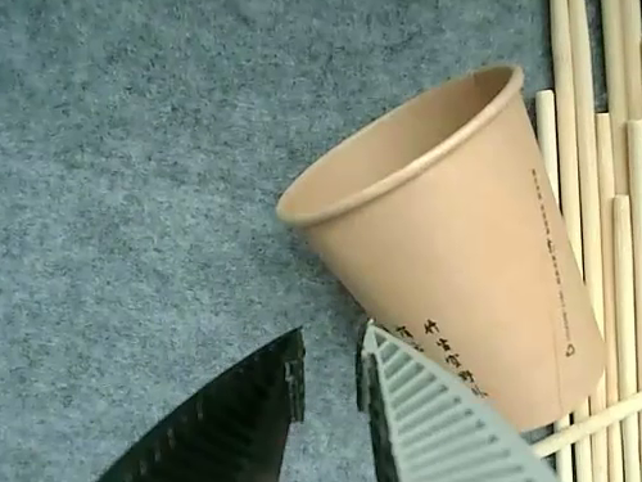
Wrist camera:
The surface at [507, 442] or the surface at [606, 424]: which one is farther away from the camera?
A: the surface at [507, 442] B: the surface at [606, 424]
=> B
